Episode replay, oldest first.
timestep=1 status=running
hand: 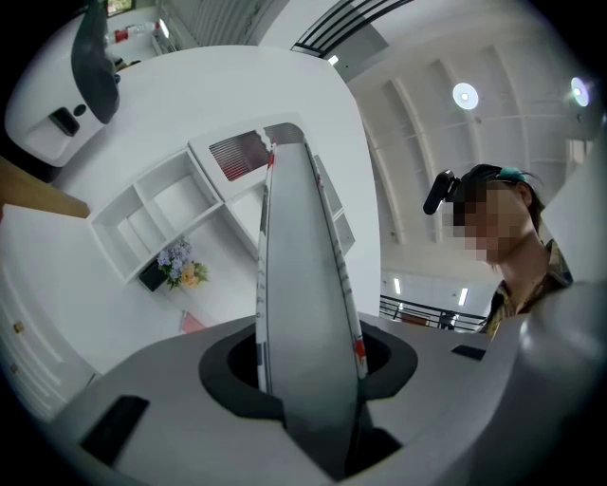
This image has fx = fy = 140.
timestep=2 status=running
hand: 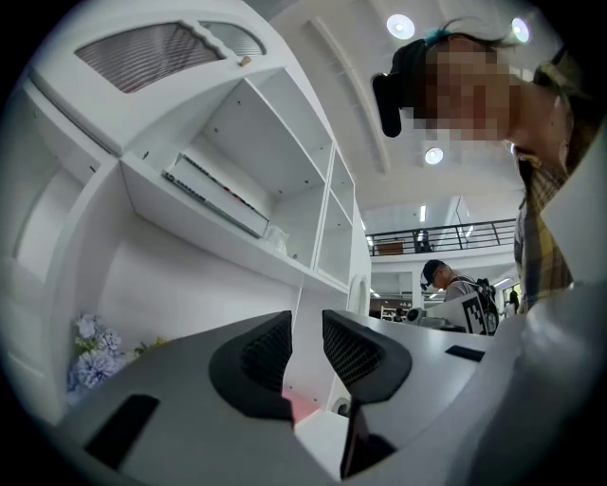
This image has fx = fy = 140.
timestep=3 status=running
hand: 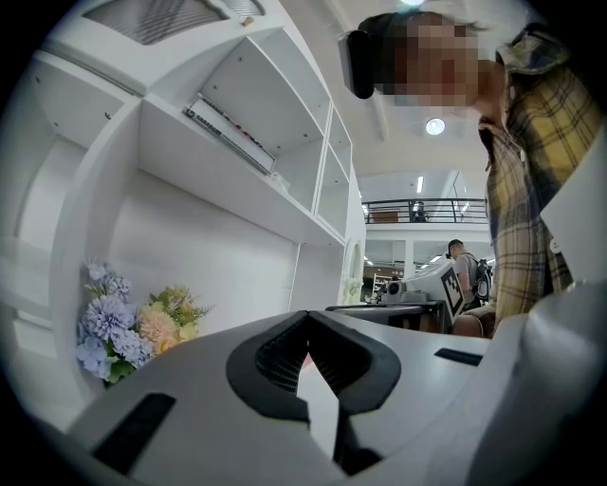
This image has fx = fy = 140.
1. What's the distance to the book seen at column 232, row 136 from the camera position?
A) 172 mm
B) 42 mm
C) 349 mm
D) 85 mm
A
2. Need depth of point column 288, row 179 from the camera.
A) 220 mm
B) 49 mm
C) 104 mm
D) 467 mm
D
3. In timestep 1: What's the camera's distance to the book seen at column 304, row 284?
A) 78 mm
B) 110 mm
A
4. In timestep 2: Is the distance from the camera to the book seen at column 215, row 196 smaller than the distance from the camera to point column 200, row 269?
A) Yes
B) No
A
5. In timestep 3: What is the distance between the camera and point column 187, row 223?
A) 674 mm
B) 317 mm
B
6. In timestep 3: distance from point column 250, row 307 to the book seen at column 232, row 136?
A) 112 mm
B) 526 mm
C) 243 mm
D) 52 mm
B
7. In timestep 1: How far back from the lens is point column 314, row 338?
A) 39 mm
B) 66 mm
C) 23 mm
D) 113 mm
B
